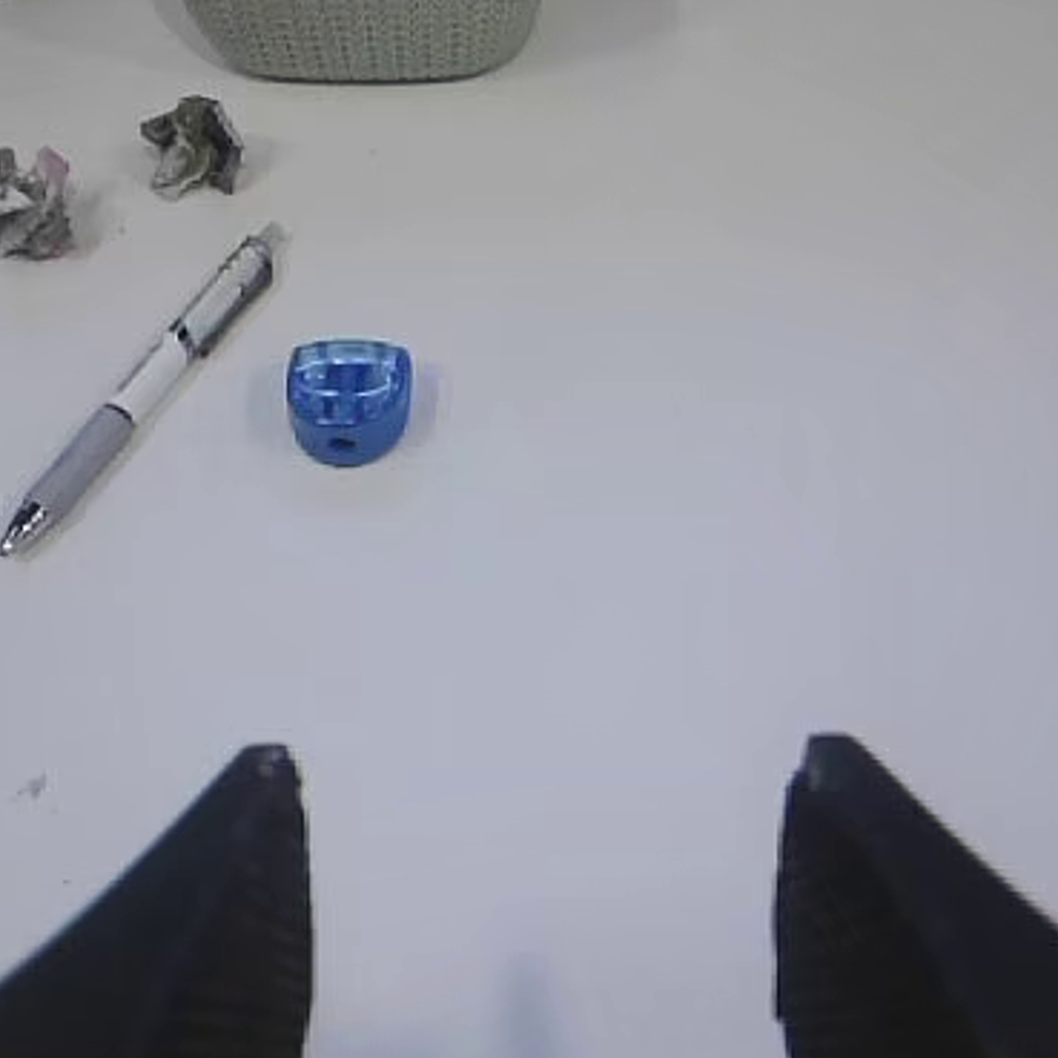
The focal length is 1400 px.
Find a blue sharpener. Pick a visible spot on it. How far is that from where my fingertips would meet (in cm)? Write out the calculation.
Where the fingertips would meet: at (535, 779), depth ≈ 12.1 cm
Blue sharpener: at (351, 382), depth ≈ 42.6 cm
Forward = object depth − fingertip depth = 42.6 − 12.1 = 30.5 cm
Right of the fingertips ≈ -5.9 cm
Down from the fingertips ≈ -5.6 cm
Total distance = √(forward² + right² + down²) = √(30.5² + (-5.9)² + (-5.6)²) = 31.6 cm
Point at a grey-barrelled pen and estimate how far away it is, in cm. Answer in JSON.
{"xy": [242, 279], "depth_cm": 46.3}
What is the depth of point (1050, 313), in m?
0.462
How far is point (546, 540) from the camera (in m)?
0.406
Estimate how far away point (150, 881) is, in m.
0.091
